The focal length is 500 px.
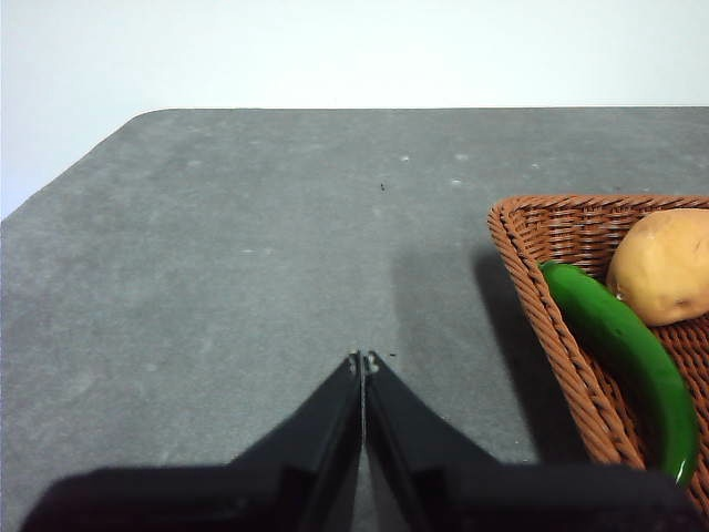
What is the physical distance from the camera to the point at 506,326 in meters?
0.327

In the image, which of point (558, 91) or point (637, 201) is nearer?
point (637, 201)

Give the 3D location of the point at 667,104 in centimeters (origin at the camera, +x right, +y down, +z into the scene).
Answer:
(45.0, -23.9, 74.7)

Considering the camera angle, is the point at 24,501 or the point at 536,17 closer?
the point at 24,501

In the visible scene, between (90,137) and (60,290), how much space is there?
464 millimetres

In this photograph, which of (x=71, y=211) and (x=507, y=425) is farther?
(x=71, y=211)

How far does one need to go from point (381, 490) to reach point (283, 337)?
223 mm

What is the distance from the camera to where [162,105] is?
0.715 m

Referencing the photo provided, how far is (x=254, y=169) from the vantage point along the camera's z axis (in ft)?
1.785

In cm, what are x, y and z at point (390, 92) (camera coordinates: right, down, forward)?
(3.9, -24.9, 71.9)

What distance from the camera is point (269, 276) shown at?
0.374m

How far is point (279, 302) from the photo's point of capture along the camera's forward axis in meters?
0.348

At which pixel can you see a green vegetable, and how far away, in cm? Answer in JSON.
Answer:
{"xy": [626, 361], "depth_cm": 25.5}

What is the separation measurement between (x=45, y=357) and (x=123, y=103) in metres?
0.520

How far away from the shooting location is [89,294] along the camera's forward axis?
1.163 feet

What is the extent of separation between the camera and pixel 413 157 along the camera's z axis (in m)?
0.573

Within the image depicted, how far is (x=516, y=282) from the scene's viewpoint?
0.265m

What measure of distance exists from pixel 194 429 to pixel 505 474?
0.236 m
